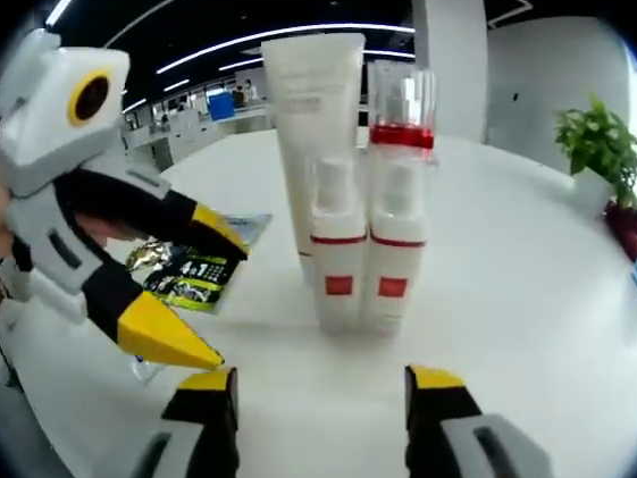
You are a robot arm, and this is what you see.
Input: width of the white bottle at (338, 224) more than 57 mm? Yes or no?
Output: no
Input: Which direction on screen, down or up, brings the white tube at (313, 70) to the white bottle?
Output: down
